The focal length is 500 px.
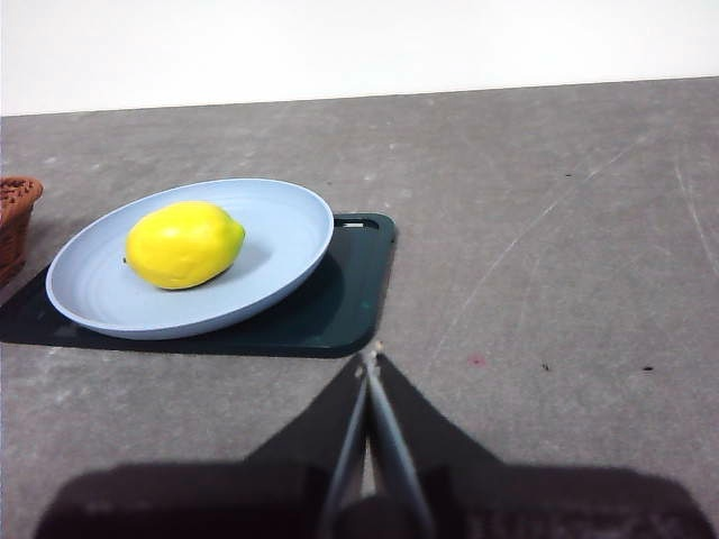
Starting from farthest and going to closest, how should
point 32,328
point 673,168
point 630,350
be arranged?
point 673,168 > point 32,328 > point 630,350

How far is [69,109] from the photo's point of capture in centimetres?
79.7

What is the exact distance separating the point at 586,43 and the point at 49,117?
78.6cm

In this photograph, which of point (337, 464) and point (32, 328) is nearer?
point (337, 464)

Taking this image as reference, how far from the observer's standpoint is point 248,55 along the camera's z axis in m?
0.722

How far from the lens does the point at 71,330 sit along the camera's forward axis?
0.334 meters

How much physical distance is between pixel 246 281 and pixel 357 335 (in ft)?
0.328

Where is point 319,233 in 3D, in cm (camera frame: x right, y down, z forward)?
(-3.6, -2.6, 37.2)

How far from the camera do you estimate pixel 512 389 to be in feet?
0.880

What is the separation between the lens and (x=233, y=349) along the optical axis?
1.008 ft

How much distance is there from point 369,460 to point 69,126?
719mm

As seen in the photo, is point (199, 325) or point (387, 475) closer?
point (387, 475)

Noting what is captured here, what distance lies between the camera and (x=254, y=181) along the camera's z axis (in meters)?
0.439

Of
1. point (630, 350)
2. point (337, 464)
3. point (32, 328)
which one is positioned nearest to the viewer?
point (337, 464)

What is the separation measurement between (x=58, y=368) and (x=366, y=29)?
0.566 metres

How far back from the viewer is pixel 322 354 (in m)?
0.300

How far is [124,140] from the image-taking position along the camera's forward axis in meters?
0.659

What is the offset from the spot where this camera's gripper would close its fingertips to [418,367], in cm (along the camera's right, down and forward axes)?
(2.7, 2.7, 16.3)

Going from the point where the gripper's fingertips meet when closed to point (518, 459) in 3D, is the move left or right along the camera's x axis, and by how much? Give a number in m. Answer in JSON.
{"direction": "right", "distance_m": 0.068}

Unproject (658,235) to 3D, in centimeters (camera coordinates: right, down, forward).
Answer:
(21.3, -2.4, 37.4)

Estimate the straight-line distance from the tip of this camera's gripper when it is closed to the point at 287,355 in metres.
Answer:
0.189

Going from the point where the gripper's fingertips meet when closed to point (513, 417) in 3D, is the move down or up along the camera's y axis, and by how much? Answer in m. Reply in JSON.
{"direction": "down", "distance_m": 0.045}

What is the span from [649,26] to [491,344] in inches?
22.47

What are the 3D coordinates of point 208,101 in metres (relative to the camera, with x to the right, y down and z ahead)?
(-0.241, -0.251, 0.767)

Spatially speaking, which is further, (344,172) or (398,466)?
(344,172)

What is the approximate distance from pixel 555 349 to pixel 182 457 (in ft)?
0.679

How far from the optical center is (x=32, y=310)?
0.358m
